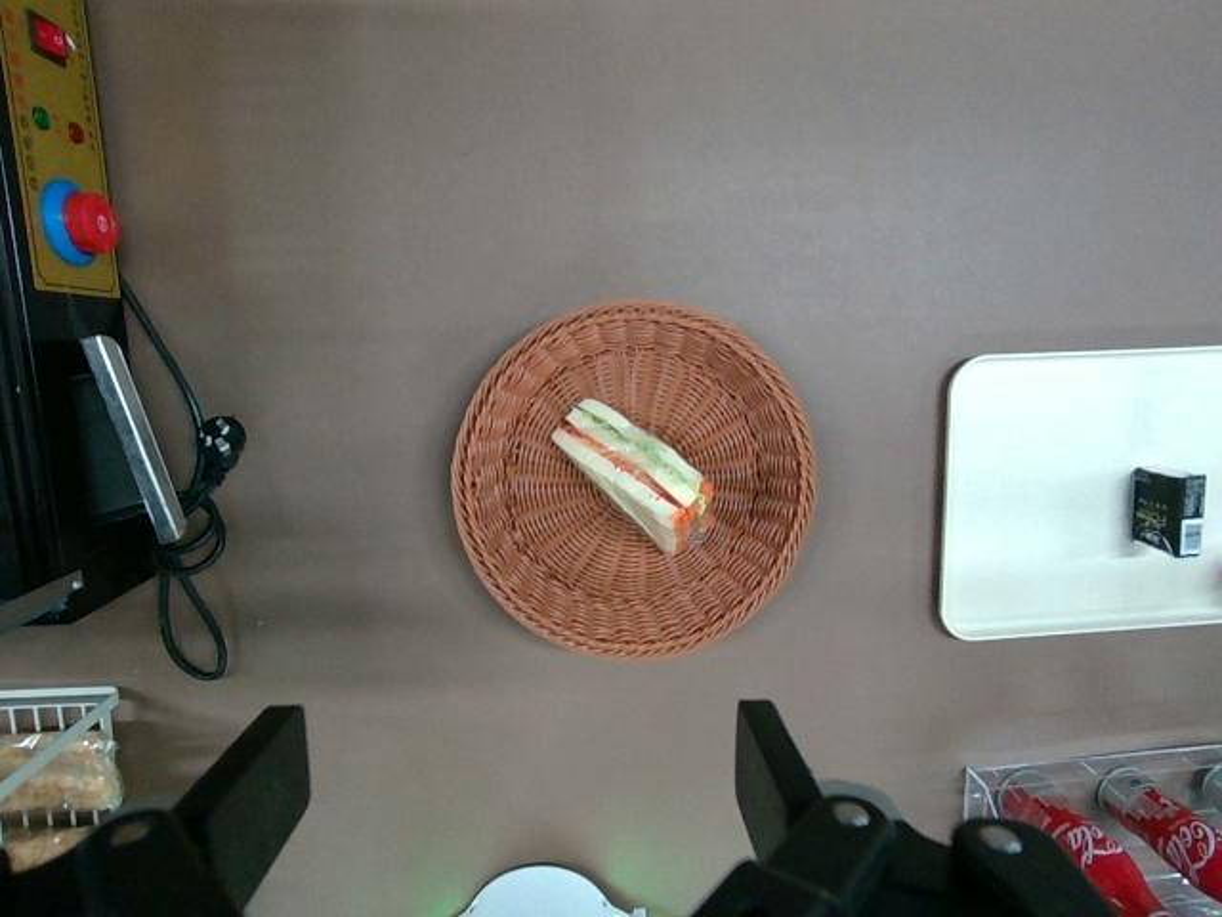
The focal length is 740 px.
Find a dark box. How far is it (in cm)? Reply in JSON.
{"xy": [1169, 497], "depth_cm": 65.0}
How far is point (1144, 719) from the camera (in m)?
0.731
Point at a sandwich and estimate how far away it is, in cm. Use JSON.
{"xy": [646, 478], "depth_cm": 54.3}
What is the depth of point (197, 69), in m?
0.570
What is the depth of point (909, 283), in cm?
64.0
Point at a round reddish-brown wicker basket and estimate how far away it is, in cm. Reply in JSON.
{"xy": [562, 558], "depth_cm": 64.1}
